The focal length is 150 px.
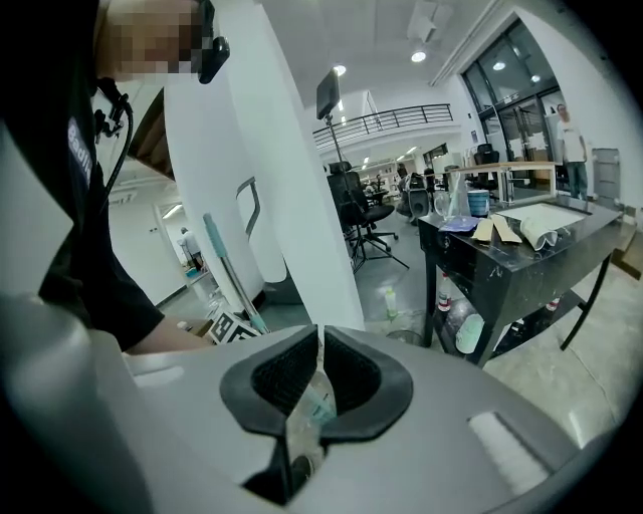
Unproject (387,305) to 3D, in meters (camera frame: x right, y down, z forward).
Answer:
(0.369, 0.310, 0.794)

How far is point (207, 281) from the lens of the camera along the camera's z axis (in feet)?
8.83

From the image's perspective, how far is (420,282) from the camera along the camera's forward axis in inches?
39.60

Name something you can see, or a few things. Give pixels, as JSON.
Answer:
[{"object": "handle", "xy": [227, 265]}]

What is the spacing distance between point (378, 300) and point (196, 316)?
2131 millimetres

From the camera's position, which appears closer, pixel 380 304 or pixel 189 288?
pixel 380 304

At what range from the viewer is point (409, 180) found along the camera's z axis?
6.341 feet

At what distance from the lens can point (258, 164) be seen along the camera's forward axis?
0.45 metres

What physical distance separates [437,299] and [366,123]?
245.24 inches

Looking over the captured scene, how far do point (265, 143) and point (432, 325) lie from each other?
108.3 cm

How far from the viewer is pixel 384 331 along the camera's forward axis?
0.76 m

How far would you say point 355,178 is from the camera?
1918 mm

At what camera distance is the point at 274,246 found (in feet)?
3.39

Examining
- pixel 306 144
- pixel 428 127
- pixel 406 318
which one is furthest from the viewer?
pixel 428 127

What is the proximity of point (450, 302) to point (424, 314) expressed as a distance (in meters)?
0.19

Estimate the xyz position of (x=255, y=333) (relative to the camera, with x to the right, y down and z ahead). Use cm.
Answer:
(-13.8, 17.1, 27.6)

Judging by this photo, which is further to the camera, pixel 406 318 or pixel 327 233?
pixel 406 318

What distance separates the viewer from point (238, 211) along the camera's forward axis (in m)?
1.26
